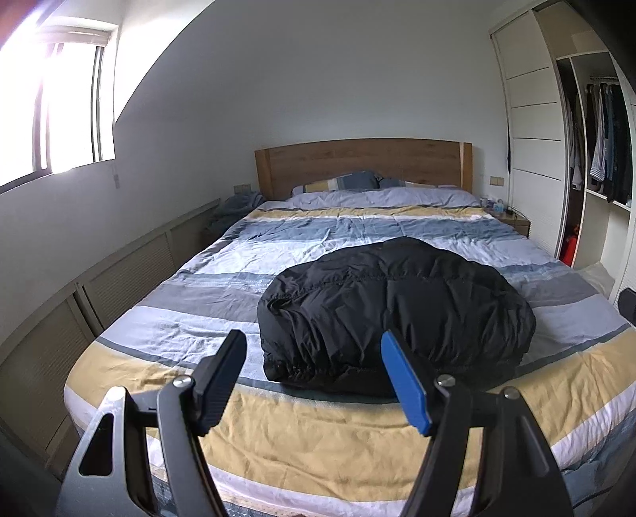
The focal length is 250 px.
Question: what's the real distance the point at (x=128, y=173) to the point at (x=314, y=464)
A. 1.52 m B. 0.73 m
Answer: A.

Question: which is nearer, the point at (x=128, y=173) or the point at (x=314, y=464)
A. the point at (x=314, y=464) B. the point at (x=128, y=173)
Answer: A.

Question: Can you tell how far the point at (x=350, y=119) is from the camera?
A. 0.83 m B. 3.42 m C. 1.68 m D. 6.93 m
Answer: C.

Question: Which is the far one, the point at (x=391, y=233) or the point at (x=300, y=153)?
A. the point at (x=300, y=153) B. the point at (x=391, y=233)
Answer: A.

